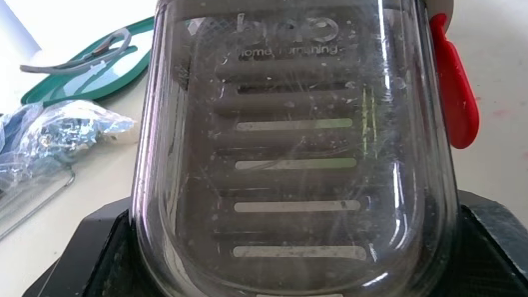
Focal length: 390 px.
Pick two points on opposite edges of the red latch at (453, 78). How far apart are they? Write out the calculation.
True size ≈ 3.2 cm
Opposite edges: (441, 14), (467, 145)
Apparent size = sqrt((467 - 441)^2 + (145 - 14)^2) = 134 px
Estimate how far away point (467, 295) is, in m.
0.072
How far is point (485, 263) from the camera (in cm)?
6.6
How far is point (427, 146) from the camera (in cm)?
7.5
